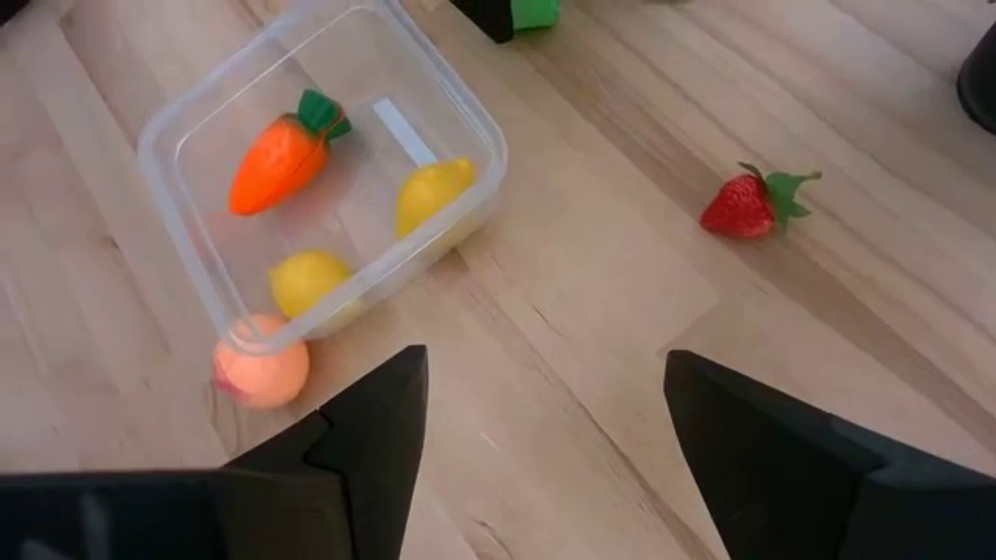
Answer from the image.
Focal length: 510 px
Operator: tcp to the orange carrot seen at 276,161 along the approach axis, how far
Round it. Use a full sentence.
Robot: For the fingertips to be even with the orange carrot seen at 276,161, the arm must advance 8 inches.
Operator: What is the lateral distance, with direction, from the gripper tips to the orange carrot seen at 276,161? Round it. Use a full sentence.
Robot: Laterally, the orange carrot seen at 276,161 lies away from the gripper tips by 6 inches to the left.
